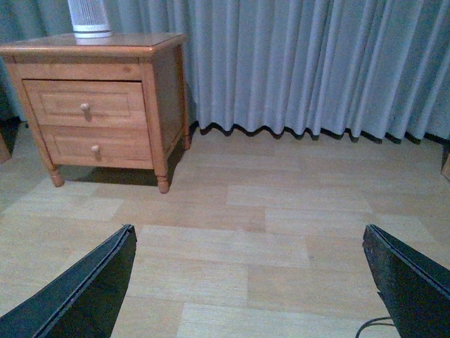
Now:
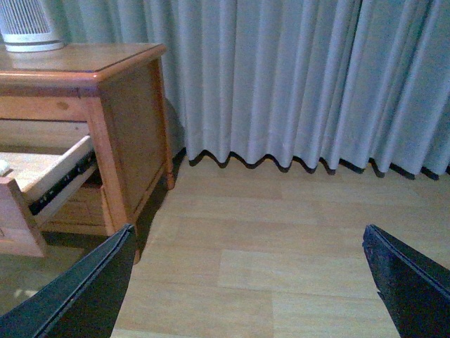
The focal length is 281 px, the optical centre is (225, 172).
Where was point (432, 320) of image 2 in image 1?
on the gripper
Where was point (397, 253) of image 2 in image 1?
on the gripper
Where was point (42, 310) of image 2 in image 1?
on the gripper
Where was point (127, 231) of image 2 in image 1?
on the gripper
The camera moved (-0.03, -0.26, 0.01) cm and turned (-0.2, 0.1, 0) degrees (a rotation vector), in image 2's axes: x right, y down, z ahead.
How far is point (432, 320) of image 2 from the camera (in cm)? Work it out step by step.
Same point in image 1: it moves with the camera, so can't triangulate
Estimated depth ≈ 7.2 cm
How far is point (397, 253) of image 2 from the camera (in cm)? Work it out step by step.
Same point in image 1: it moves with the camera, so can't triangulate
Estimated depth ≈ 8.2 cm
